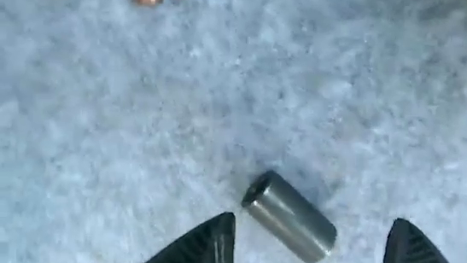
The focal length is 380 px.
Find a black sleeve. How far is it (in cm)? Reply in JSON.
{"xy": [289, 217], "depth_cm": 15.4}
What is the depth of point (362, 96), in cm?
14.2
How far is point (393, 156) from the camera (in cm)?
15.4
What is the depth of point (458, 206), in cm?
16.7
